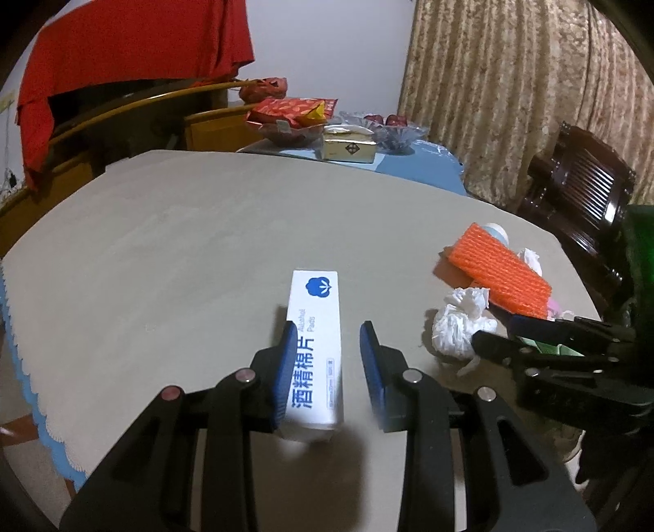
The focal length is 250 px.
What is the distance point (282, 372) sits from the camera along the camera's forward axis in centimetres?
8.6

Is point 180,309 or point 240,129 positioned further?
point 240,129

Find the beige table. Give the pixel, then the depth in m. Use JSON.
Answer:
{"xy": [184, 246], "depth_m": 0.269}

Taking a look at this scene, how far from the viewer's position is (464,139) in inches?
69.86

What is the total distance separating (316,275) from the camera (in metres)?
0.162

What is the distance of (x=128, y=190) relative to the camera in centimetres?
39.2

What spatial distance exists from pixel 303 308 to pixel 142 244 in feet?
0.886

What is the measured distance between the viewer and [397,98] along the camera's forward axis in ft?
6.712

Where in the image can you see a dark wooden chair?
(581, 192)

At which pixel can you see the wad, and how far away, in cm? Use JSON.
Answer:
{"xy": [462, 323], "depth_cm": 17.8}

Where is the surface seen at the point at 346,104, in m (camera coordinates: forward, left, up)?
(1.790, -0.138, 1.378)

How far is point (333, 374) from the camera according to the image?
10.7 centimetres

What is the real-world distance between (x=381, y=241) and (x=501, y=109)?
7.054 feet

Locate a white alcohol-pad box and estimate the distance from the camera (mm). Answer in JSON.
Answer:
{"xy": [315, 348], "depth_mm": 118}

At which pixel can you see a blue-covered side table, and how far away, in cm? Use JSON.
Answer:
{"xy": [421, 164], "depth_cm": 60.7}

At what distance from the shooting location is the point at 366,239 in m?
0.304

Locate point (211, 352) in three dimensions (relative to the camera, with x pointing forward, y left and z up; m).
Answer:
(0.174, 0.093, -0.065)

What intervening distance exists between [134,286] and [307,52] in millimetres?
1888

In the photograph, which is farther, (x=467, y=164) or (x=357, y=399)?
(x=467, y=164)

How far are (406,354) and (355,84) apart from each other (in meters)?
2.222

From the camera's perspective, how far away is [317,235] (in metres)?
0.303

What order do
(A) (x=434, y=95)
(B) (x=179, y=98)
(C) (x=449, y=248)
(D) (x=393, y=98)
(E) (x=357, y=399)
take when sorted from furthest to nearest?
(D) (x=393, y=98) → (A) (x=434, y=95) → (B) (x=179, y=98) → (C) (x=449, y=248) → (E) (x=357, y=399)
